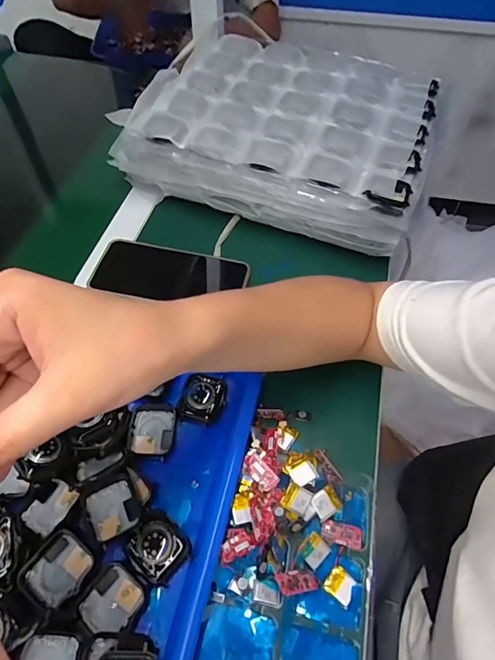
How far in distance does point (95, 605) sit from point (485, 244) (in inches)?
31.44

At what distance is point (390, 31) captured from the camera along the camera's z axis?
83.7cm

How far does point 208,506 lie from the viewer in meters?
0.32

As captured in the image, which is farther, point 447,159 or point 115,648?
point 447,159

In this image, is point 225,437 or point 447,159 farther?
point 447,159

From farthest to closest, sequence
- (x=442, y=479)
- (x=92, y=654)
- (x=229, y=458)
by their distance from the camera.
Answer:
(x=442, y=479)
(x=229, y=458)
(x=92, y=654)

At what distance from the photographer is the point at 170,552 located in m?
0.29

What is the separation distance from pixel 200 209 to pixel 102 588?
396mm

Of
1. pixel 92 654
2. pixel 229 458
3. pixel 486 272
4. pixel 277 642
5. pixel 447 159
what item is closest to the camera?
pixel 92 654

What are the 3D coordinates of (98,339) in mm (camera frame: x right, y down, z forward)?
(-62, 4, 177)

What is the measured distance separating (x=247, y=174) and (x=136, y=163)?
0.450 feet

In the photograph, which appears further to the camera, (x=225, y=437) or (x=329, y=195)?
(x=329, y=195)

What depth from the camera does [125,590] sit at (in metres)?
0.29

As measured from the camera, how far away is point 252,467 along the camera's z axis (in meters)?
0.33

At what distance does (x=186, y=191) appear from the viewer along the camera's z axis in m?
0.50

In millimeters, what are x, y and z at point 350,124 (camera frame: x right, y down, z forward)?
(113, -226, 468)

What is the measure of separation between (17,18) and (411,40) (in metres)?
0.98

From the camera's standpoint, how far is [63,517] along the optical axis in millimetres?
304

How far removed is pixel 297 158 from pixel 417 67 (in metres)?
0.64

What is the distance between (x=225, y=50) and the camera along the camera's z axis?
0.56 metres

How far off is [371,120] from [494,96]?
615 mm

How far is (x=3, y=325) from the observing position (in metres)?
0.17

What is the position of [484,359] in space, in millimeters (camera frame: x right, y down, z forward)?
(149, 18, 267)
